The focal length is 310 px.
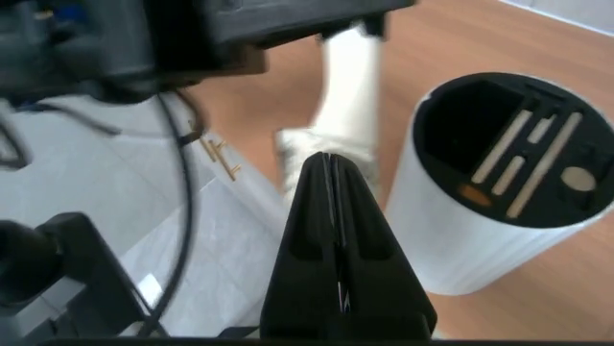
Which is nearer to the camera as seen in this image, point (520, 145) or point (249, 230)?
point (520, 145)

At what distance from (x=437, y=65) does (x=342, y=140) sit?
0.544m

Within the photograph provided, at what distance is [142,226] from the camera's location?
126.0 centimetres

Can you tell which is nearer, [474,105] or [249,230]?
[474,105]

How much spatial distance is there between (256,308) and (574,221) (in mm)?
1158

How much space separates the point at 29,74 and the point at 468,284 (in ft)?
1.276

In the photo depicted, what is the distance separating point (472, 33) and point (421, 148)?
517 mm

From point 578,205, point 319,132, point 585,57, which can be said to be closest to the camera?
point 319,132

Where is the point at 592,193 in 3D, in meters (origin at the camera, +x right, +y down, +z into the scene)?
(0.199, 0.016, 0.213)

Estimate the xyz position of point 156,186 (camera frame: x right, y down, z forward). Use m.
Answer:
(-0.590, 0.063, 1.253)

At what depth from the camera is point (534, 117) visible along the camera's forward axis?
0.249m

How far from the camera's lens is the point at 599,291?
1.163 ft

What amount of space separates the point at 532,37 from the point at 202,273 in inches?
51.84

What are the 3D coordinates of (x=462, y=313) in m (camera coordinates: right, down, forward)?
(0.183, 0.165, 0.358)

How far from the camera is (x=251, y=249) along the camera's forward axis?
4.362 feet

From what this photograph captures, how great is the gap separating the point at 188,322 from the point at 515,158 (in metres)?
1.305

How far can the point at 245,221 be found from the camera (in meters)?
1.402

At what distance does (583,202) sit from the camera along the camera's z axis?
210 mm

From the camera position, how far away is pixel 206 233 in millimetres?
1405

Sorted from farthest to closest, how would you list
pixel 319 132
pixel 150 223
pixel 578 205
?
1. pixel 150 223
2. pixel 578 205
3. pixel 319 132

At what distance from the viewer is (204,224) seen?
142.8 cm

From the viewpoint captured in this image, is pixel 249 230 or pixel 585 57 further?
pixel 249 230

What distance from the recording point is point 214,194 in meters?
1.501
